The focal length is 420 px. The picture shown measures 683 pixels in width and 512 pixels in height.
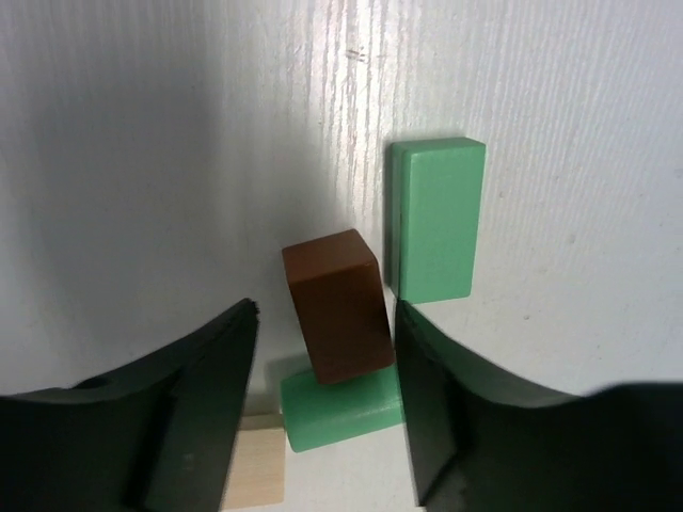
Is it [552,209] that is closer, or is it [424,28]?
[424,28]

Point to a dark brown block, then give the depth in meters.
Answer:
(333, 288), 0.136 meters

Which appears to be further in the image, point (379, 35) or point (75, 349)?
point (75, 349)

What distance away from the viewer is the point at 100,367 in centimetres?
16.2

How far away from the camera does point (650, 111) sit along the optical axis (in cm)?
16.3

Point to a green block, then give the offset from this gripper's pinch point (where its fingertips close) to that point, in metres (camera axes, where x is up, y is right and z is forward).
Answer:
(342, 418), offset (-0.045, 0.006, 0.015)

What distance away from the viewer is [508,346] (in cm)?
20.0

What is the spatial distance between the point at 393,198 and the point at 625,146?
100 mm

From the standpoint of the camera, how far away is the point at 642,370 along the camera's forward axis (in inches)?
8.98

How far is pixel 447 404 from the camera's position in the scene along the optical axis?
75 millimetres

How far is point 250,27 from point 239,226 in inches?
2.52

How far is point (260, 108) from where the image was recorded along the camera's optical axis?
0.444 feet

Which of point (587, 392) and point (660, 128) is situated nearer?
point (660, 128)

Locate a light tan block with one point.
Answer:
(256,465)

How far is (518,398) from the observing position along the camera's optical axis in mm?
65

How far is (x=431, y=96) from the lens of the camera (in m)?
0.14

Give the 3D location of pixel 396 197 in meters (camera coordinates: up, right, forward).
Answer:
(0.023, 0.020, 0.150)

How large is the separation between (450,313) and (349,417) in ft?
0.21

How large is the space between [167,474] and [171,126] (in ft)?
0.34

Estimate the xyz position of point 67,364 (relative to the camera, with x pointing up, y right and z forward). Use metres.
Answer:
(-0.039, -0.105, 0.159)
